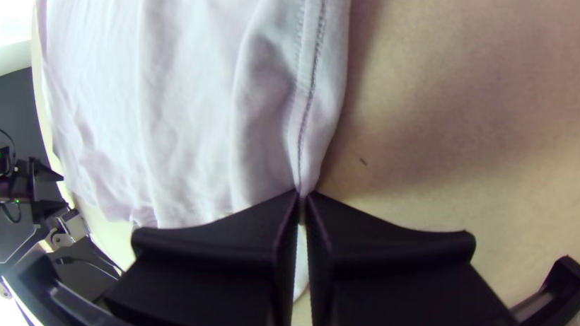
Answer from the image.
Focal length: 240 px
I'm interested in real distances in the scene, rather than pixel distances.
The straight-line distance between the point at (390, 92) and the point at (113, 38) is 198 millimeters.
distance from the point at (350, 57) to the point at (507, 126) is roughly 73 millimeters
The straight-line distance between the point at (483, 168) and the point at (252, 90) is 104 millimeters.
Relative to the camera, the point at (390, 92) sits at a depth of 84 millimeters.
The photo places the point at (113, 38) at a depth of 135 millimeters.
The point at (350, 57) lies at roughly 84 millimeters from the camera.
